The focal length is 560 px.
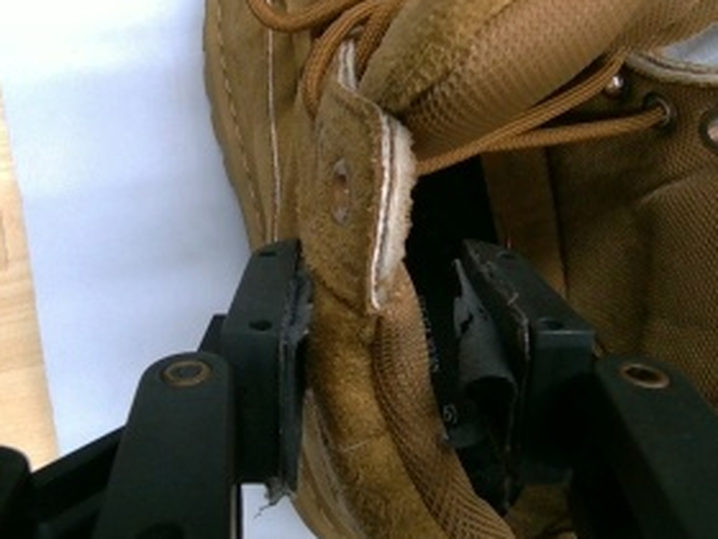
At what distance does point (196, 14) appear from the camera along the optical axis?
0.219 m

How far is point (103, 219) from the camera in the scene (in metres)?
0.205

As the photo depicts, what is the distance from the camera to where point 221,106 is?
19.8cm

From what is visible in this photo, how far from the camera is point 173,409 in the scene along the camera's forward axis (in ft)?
0.209

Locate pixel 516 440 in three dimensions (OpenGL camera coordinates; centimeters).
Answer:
(2.2, -2.4, -8.0)

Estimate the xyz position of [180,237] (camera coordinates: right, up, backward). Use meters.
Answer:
(-0.069, 0.012, -0.211)

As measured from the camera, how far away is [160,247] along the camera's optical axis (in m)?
0.209

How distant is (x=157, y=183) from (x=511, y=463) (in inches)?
6.86

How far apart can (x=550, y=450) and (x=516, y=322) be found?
0.018 metres

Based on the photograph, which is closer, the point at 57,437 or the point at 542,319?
the point at 542,319

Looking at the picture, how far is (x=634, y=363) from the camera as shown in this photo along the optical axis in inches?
2.99

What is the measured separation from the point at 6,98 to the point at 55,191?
0.129ft

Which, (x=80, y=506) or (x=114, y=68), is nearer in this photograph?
(x=80, y=506)

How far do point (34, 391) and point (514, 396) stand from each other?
19.6 cm

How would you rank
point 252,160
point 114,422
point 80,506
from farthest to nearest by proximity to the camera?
point 114,422
point 252,160
point 80,506

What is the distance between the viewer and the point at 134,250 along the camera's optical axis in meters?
0.207

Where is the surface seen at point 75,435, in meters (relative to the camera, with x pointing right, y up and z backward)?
(-0.103, -0.060, -0.198)

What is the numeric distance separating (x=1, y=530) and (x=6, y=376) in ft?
0.606

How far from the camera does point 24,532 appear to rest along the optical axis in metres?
0.057

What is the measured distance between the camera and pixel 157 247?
209mm

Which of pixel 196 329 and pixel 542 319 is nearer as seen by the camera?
pixel 542 319

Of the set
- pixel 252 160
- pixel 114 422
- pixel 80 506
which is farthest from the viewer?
pixel 114 422

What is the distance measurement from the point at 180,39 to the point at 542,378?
201 millimetres
